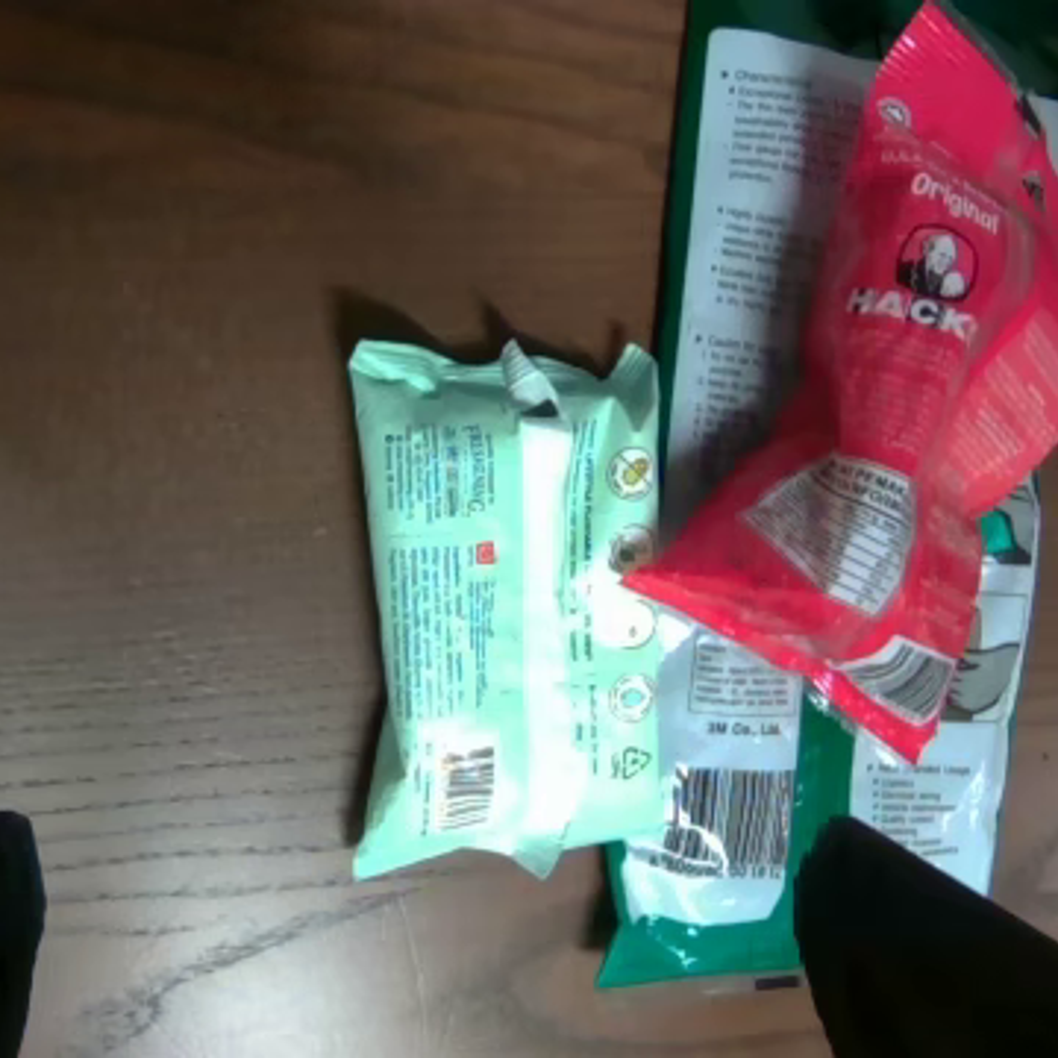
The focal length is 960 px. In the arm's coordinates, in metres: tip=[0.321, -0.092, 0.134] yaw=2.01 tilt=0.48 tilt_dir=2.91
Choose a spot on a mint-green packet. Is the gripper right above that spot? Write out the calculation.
Mint-green packet: pixel (506, 445)
Going straight down, the gripper lands at: (224, 618)
Gap right in the image: about 0.061 m
Gap up in the image: about 0.043 m
Image right, in the arm's axes = (cos(yaw), sin(yaw)) = (cos(2.01), sin(2.01)) = (-0.425, 0.905)
Image up, in the arm's axes = (-sin(yaw), cos(yaw)) = (-0.905, -0.425)
Move = gap right * image right + gap up * image up = 0.061 * (-0.425, 0.905) + 0.043 * (-0.905, -0.425) = (-0.065, 0.037) m
Goal = tip + move = (0.321, -0.092) + (-0.065, 0.037) = (0.256, -0.055) m
Distance to move = sqrt((-0.065)^2 + 0.037^2) = 0.075 m
Lined up (within 0.02 m)? 0.075 >= 0.02, so no
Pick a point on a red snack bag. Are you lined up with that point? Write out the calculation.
Red snack bag: pixel (983, 321)
Going straight down, the gripper lands at: (224, 618)
Gap right in the image: about 0.160 m
Gap up in the image: about 0.073 m
Image right, in the arm's axes = (cos(yaw), sin(yaw)) = (cos(2.01), sin(2.01)) = (-0.425, 0.905)
Image up, in the arm's axes = (-sin(yaw), cos(yaw)) = (-0.905, -0.425)
Move = gap right * image right + gap up * image up = 0.160 * (-0.425, 0.905) + 0.073 * (-0.905, -0.425) = (-0.134, 0.114) m
Goal = tip + move = (0.321, -0.092) + (-0.134, 0.114) = (0.187, 0.022) m
Distance to move = sqrt((-0.134)^2 + 0.114^2) = 0.176 m
Lined up (within 0.02 m)? 0.176 >= 0.02, so no
